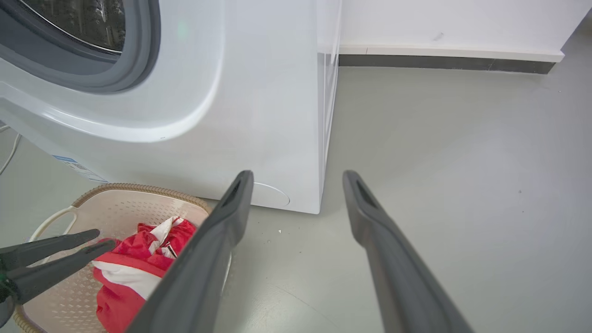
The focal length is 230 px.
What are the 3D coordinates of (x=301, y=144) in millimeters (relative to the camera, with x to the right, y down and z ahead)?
(9, -23, 289)

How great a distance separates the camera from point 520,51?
0.650 metres

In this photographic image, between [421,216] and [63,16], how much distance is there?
761 millimetres

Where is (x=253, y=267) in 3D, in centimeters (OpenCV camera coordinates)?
(-8.2, 21.1, 45.4)

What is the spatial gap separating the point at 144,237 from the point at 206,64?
13.88 inches

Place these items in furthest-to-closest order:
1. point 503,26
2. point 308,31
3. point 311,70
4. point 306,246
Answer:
point 503,26 > point 306,246 > point 311,70 > point 308,31

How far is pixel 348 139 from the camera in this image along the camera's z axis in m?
0.621

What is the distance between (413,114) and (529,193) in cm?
32.5

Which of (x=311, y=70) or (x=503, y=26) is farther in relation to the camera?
(x=503, y=26)

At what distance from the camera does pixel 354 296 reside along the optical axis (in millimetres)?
408

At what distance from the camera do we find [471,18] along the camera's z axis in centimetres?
61.8

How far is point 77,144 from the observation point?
16.18 inches

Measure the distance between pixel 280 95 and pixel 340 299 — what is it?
378 mm

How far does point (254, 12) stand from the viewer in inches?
6.62

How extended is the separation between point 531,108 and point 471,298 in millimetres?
585

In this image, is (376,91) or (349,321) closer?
(349,321)

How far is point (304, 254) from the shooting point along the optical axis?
459 millimetres

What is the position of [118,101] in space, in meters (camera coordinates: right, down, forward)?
(-0.252, -0.088, 0.319)

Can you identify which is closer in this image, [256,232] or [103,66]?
[103,66]

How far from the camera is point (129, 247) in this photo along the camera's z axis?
1.311ft

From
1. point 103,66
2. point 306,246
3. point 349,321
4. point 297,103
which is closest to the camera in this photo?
point 297,103

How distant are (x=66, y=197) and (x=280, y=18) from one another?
78.2 centimetres

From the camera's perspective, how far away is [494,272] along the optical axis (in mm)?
405
